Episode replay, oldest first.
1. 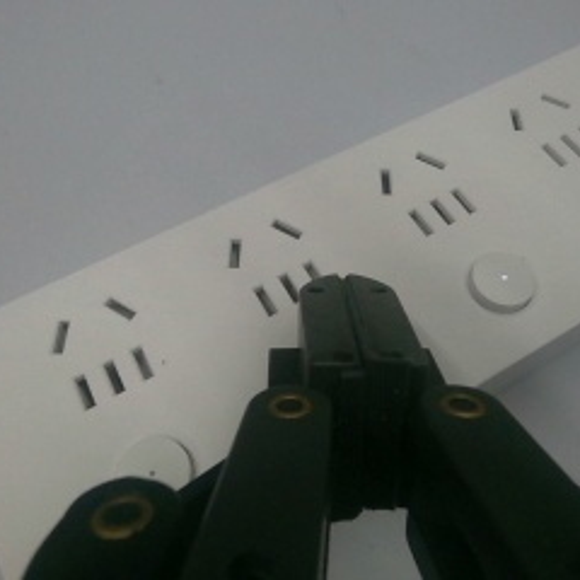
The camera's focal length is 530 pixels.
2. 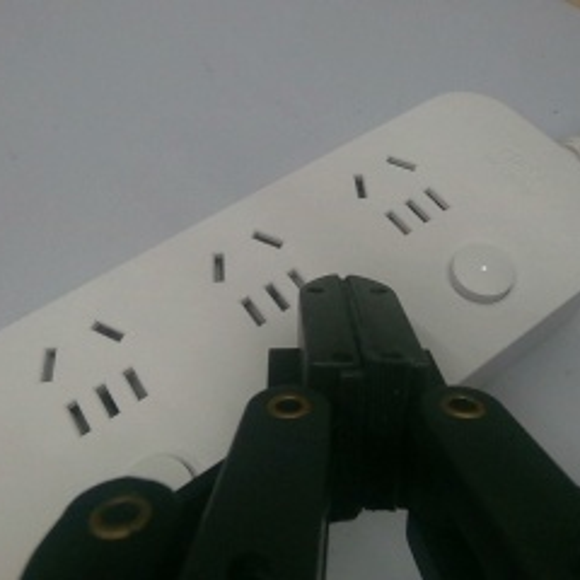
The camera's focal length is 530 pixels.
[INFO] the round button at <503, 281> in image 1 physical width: 15 millimeters
